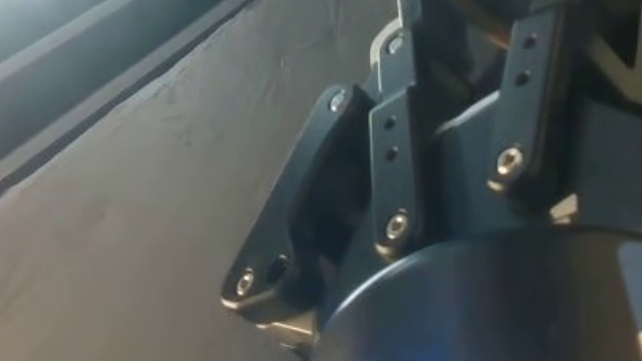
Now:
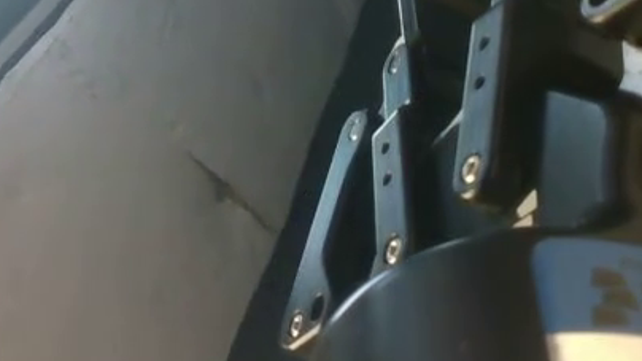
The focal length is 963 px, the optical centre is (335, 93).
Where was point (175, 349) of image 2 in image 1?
out of view
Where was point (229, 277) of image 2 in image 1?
[276, 346]
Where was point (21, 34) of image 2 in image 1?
[135, 73]
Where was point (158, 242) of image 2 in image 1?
[216, 295]
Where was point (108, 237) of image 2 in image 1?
[172, 279]
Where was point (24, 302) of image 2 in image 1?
[84, 321]
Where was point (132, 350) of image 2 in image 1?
out of view
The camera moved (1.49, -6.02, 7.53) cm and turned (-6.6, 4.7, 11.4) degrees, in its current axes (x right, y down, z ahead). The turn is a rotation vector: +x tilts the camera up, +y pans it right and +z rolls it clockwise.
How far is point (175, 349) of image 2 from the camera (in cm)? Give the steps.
Match in image 1: out of view, so can't triangulate
Depth ≈ 202.7 cm
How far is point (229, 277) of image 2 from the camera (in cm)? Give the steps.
Match in image 1: (276, 346)
Lens distortion: small
With the camera's turn undone = (276, 346) rotated by (6.6, -4.7, -11.4) degrees = (239, 246)
Disparity in y = 246 − 277 = -31 px
Pixels from centre = 246 − 93 = 153 px
Depth = (focal length × move down − pixels from centre × move ahead) ÷ disparity = (963 × (-6.02) − 153 × 7.53) ÷ (-31) = (-5797.26 − 1152.09) ÷ (-31) = -6949.35 ÷ (-31) = 224.2 cm
